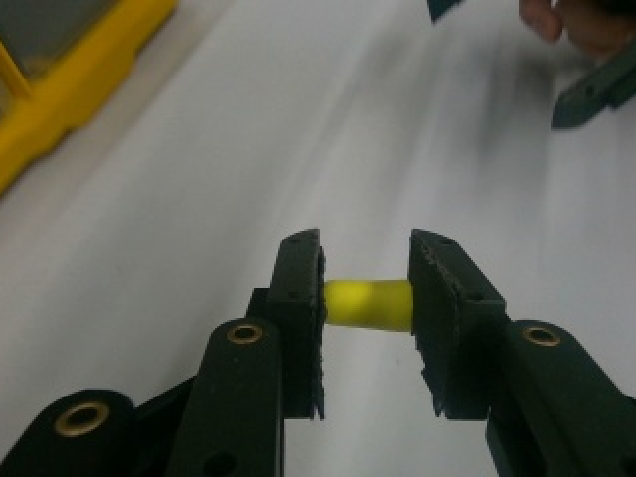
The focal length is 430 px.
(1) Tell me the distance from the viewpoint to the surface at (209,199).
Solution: 21 centimetres.
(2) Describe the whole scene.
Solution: A dark two-jawed gripper holds a small yellow cylinder above a white surface. A blurry object with a yellow frame is at the upper left, and part of a hand and some dark pointed tips show at the upper right.
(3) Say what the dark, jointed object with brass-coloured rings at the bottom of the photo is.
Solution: It is a robot gripper with two jaws.
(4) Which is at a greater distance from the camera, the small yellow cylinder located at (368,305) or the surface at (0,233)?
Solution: The surface at (0,233).
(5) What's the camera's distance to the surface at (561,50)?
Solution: 29 centimetres.
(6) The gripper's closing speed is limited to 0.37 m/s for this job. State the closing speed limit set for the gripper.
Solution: The closing speed limit is 0.37 m/s.
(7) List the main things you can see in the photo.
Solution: Gripper jaws, yellow cylinder, yellow-framed object, white surface, part of a hand, other dark tips
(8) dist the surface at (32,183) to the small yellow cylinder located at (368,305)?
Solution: 20 centimetres.
